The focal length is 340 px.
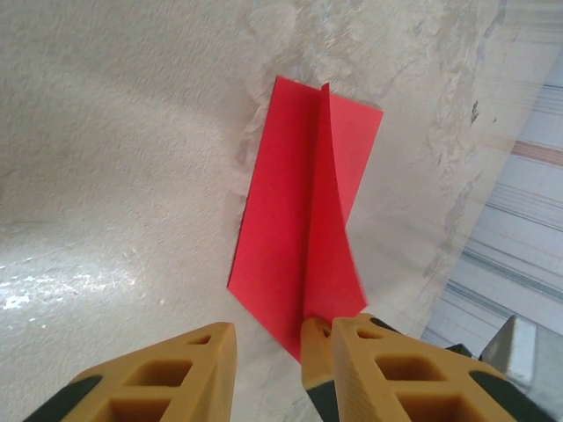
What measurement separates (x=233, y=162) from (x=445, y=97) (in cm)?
21.9

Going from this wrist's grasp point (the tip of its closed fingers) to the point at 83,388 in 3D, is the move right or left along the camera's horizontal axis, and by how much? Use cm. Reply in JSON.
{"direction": "left", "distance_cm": 3.6}

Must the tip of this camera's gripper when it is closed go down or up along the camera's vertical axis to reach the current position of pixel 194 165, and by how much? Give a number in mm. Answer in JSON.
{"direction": "up", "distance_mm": 50}

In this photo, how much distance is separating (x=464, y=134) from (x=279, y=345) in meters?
0.284

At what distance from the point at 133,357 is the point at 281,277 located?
12.9 centimetres

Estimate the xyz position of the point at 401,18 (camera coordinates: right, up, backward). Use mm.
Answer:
(67, 104, -185)

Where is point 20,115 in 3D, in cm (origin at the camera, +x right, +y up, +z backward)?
(-6.2, 2.3, -8.2)

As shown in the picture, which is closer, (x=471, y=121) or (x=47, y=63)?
(x=47, y=63)

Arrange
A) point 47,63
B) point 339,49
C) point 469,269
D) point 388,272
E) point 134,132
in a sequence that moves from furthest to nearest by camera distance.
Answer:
point 469,269
point 388,272
point 339,49
point 134,132
point 47,63

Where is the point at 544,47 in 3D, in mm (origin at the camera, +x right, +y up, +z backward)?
(371, 225, -472)

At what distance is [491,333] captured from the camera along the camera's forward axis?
0.644m

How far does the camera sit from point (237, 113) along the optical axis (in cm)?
13.0

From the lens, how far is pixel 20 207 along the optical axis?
0.090 metres

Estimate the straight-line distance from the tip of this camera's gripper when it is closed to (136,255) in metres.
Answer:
0.061

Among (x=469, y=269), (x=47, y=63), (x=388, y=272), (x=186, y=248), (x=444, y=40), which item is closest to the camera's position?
(x=47, y=63)

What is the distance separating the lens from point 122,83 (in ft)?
0.315

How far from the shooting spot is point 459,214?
1.608 feet

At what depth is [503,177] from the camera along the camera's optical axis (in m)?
0.635

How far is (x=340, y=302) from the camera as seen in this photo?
0.190m

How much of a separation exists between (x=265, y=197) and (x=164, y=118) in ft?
0.211

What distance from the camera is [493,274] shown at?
0.642 metres

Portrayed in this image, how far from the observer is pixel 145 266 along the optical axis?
0.126 metres

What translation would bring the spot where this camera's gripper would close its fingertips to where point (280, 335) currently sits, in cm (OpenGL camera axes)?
(0.1, -4.7, -12.6)

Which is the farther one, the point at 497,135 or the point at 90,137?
the point at 497,135

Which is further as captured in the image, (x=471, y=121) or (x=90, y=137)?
(x=471, y=121)

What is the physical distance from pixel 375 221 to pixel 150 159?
0.199 meters

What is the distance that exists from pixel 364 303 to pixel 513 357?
2.60 inches
